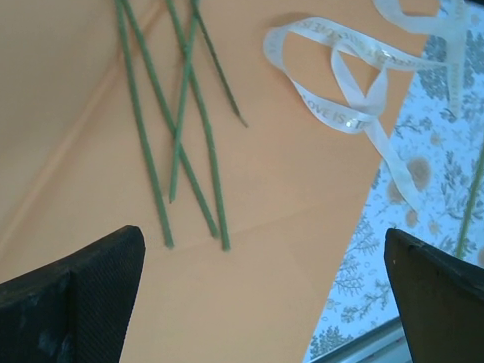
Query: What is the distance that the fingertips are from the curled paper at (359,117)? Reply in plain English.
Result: The separation between the fingertips and the curled paper at (359,117) measures 12.3 inches.
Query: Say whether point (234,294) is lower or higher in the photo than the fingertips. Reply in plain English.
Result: In the photo, point (234,294) appears lower than the fingertips.
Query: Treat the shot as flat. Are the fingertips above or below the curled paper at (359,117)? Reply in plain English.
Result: The fingertips appear below the curled paper at (359,117) in the shot.
